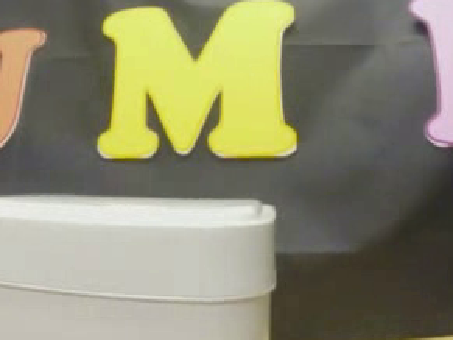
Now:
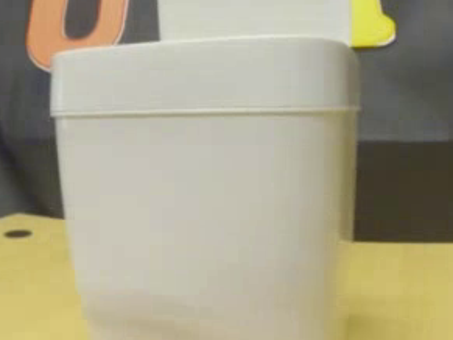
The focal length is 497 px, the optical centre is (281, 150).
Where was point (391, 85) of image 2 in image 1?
[293, 196]
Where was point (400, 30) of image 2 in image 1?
[302, 140]
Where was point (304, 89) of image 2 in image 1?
[231, 278]
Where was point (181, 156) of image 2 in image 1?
[110, 339]
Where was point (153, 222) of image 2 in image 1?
out of view
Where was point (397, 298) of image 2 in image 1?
out of view
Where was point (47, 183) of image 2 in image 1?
out of view
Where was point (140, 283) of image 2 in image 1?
out of view
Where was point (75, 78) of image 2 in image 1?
out of view
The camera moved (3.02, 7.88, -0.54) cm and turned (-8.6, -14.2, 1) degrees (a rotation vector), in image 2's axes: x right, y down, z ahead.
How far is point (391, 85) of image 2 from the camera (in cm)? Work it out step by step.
Match in image 1: (293, 196)
Lens distortion: too large to triangulate
Estimated depth ≈ 77.2 cm
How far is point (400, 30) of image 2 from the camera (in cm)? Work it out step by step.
Match in image 1: (302, 140)
Lens distortion: too large to triangulate
Estimated depth ≈ 76.5 cm
